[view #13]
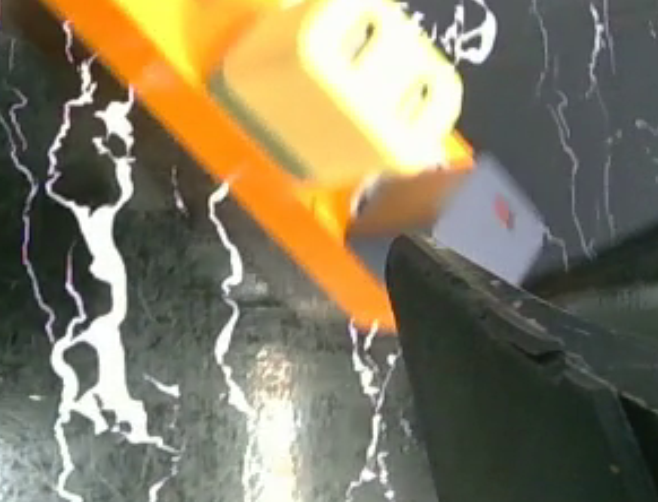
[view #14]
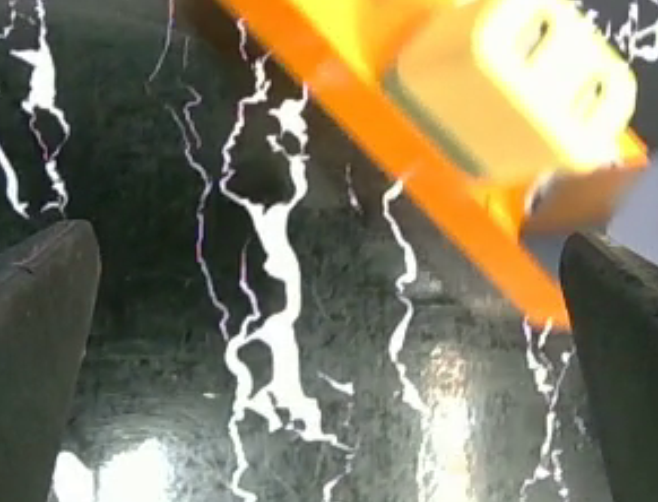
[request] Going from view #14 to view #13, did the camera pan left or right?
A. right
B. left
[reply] A
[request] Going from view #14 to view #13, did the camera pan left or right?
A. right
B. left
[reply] A
